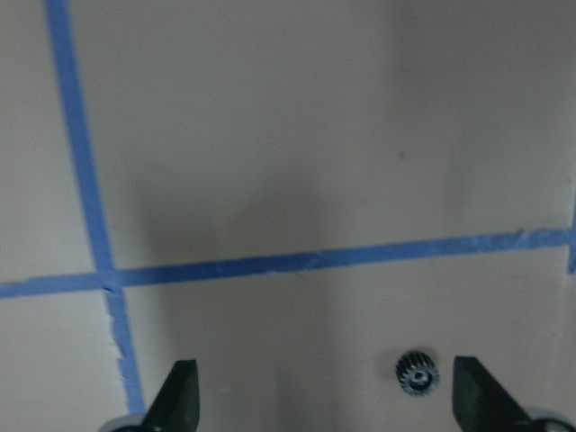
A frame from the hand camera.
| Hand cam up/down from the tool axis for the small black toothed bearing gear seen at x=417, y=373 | Down |
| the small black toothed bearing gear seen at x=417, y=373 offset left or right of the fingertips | 6 cm to the right |
